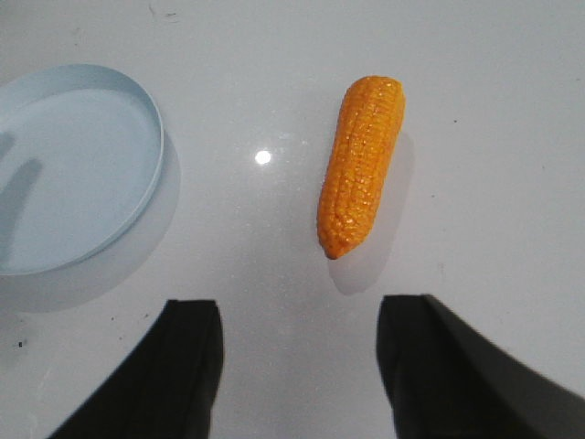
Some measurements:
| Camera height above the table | 11.7 inches. |
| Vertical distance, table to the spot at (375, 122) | 1.7 inches. |
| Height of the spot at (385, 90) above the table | 1.8 inches. |
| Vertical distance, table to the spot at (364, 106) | 1.8 inches. |
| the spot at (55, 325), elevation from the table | 0.0 inches. |
